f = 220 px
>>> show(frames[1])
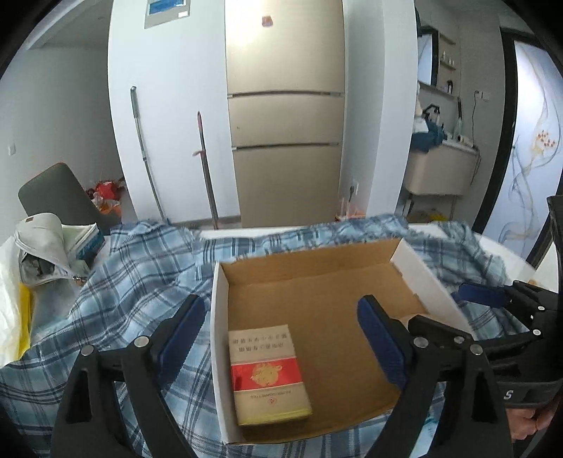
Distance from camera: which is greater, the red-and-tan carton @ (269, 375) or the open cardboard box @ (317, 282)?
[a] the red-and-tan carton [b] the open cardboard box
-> b
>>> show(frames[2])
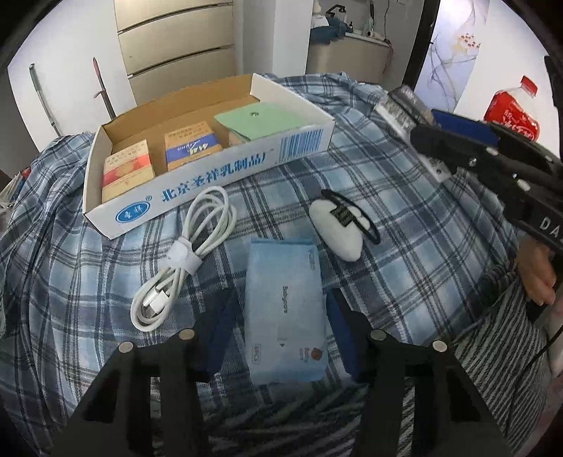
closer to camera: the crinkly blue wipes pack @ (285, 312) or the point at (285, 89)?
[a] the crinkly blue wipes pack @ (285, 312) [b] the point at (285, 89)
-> a
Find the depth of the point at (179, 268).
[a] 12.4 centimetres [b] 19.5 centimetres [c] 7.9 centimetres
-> a
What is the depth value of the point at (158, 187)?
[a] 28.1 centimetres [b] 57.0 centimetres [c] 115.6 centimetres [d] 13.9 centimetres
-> d
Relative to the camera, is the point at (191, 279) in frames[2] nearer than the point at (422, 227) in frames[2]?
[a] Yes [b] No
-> a
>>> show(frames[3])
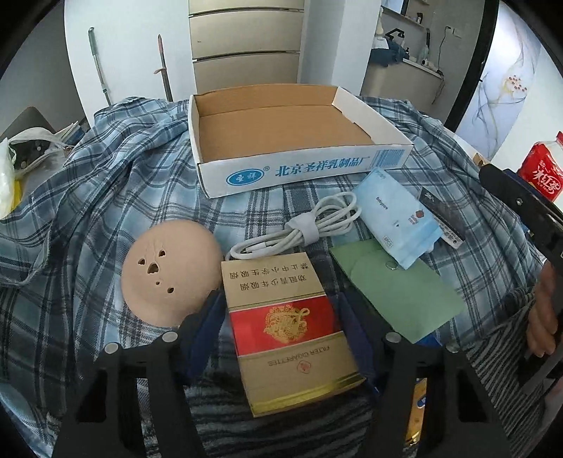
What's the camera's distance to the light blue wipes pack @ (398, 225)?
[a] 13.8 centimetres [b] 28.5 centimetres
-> a
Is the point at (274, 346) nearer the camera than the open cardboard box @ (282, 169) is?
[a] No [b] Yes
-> b
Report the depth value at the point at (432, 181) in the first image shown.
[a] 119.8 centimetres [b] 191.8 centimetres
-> a
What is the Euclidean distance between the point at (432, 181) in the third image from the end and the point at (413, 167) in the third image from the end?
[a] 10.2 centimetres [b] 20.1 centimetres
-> b
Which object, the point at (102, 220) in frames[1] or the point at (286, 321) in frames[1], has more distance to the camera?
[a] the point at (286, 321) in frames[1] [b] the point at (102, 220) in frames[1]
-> b
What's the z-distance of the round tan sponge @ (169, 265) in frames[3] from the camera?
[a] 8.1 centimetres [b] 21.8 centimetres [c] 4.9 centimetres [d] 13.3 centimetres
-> d
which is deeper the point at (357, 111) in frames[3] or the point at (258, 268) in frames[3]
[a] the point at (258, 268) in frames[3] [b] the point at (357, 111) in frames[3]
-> b
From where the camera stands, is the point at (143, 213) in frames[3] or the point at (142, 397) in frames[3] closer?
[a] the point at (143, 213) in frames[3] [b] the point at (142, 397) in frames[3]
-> b
